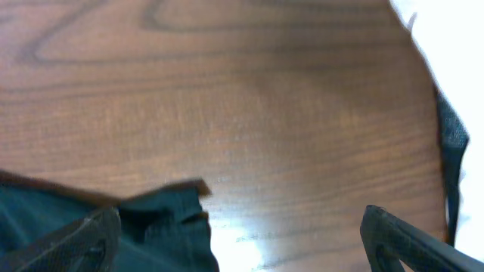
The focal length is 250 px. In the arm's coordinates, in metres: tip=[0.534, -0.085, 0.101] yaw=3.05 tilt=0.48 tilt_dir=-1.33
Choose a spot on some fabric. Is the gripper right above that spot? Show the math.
Fabric: pixel (165, 236)
Where the gripper would land: (263, 180)
Gap right in the image: about -0.087 m
Gap up in the image: about -0.052 m
Image right, in the arm's axes = (cos(yaw), sin(yaw)) = (cos(3.05), sin(3.05)) = (-0.996, 0.091)
Image up, in the arm's axes = (-sin(yaw), cos(yaw)) = (-0.091, -0.996)
Move = gap right * image right + gap up * image up = -0.087 * (-0.996, 0.091) + (-0.052) * (-0.091, -0.996) = (0.091, 0.044) m
Target = tip + move = (0.534, -0.085) + (0.091, 0.044) = (0.625, -0.041) m
Distance to move = sqrt(0.091^2 + 0.044^2) = 0.101 m
Lined up (within 0.02 m)? 0.101 >= 0.02, so no
